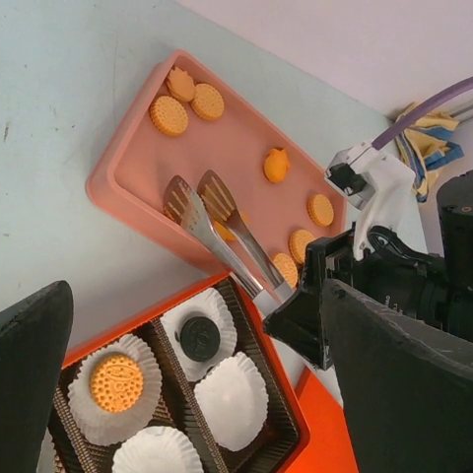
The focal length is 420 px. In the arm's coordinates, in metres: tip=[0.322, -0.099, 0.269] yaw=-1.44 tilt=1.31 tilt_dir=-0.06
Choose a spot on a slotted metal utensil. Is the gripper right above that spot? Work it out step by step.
Slotted metal utensil: at (217, 196)
Spot straight below the gripper: (13, 353)
Offset right in the image ≈ 0.175 m
Offset up in the image ≈ 0.175 m
Image right, in the arm's axes = (cos(yaw), sin(yaw)) = (cos(-1.44), sin(-1.44)) = (0.130, -0.991)
Image up, in the arm's axes = (-sin(yaw), cos(yaw)) = (0.991, 0.130)
Move = offset right × image right + offset up × image up = 0.175 × (0.130, -0.991) + 0.175 × (0.991, 0.130) = (0.196, -0.151) m
New position = tip + move = (0.322, -0.099) + (0.196, -0.151) = (0.518, -0.250) m
Distance to move = √(0.196² + (-0.151)²) = 0.247 m
Lined up (within 0.02 m)? 0.247 ≥ 0.02, so no
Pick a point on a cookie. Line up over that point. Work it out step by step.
Cookie: at (115, 376)
Spot straight below the gripper: (13, 353)
Offset right in the image ≈ 0.086 m
Offset up in the image ≈ -0.015 m
Image right, in the arm's axes = (cos(yaw), sin(yaw)) = (cos(-1.44), sin(-1.44)) = (0.130, -0.991)
Image up, in the arm's axes = (-sin(yaw), cos(yaw)) = (0.991, 0.130)
Move = offset right × image right + offset up × image up = 0.086 × (0.130, -0.991) + (-0.015) × (0.991, 0.130) = (-0.004, -0.087) m
New position = tip + move = (0.322, -0.099) + (-0.004, -0.087) = (0.318, -0.186) m
Distance to move = √((-0.004)² + (-0.087)²) = 0.087 m
Lined up already (within 0.02 m)? 0.087 ≥ 0.02, so no
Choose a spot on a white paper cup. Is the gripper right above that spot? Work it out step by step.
White paper cup: at (231, 393)
Spot straight below the gripper: (13, 353)
Offset right in the image ≈ 0.226 m
Offset up in the image ≈ -0.028 m
Image right, in the arm's axes = (cos(yaw), sin(yaw)) = (cos(-1.44), sin(-1.44)) = (0.130, -0.991)
Image up, in the arm's axes = (-sin(yaw), cos(yaw)) = (0.991, 0.130)
Move = offset right × image right + offset up × image up = 0.226 × (0.130, -0.991) + (-0.028) × (0.991, 0.130) = (0.002, -0.228) m
New position = tip + move = (0.322, -0.099) + (0.002, -0.228) = (0.324, -0.327) m
Distance to move = √(0.002² + (-0.228)²) = 0.228 m
Lined up (within 0.02 m)? 0.228 ≥ 0.02, so no
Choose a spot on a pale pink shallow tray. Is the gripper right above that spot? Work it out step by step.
Pale pink shallow tray: at (225, 145)
Spot straight below the gripper: (13, 353)
Offset right in the image ≈ 0.212 m
Offset up in the image ≈ 0.270 m
Image right, in the arm's axes = (cos(yaw), sin(yaw)) = (cos(-1.44), sin(-1.44)) = (0.130, -0.991)
Image up, in the arm's axes = (-sin(yaw), cos(yaw)) = (0.991, 0.130)
Move = offset right × image right + offset up × image up = 0.212 × (0.130, -0.991) + 0.270 × (0.991, 0.130) = (0.295, -0.175) m
New position = tip + move = (0.322, -0.099) + (0.295, -0.175) = (0.617, -0.274) m
Distance to move = √(0.295² + (-0.175)²) = 0.343 m
Lined up (within 0.02 m)? 0.343 ≥ 0.02, so no
